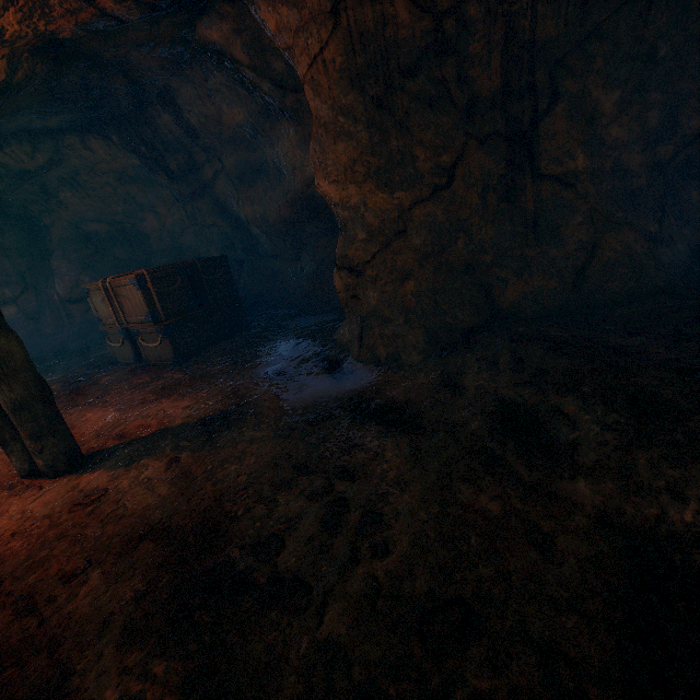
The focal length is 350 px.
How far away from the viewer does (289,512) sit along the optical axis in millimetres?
2473

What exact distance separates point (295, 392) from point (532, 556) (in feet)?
9.72

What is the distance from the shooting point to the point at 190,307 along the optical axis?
6.75m

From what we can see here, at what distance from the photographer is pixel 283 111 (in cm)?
624

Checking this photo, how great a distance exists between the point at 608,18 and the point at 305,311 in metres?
6.86

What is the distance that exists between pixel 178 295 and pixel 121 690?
19.8 ft

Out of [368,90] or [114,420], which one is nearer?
[368,90]

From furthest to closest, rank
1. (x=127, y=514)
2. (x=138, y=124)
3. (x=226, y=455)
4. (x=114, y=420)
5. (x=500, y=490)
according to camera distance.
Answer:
(x=138, y=124) → (x=114, y=420) → (x=226, y=455) → (x=127, y=514) → (x=500, y=490)

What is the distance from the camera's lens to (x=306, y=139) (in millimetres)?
6566

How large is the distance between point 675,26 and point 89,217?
43.2 ft

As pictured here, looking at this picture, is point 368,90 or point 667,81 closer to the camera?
point 368,90

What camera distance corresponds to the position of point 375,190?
14.2 ft

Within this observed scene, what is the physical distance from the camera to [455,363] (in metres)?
3.72

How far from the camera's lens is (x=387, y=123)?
411cm

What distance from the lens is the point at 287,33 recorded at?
408 cm

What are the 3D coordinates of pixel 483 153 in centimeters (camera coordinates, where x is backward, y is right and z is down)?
(-454, 174, -254)

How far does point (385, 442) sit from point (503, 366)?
4.45 ft

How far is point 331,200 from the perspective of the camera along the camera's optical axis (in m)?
4.66

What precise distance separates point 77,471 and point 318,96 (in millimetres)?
4916

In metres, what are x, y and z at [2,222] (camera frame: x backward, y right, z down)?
(-9.59, -9.51, -3.49)

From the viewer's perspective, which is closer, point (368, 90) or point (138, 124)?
point (368, 90)

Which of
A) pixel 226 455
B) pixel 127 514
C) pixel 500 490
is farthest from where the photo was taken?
pixel 226 455

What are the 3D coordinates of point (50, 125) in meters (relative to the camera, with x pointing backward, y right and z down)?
(-7.78, -6.65, -5.00)
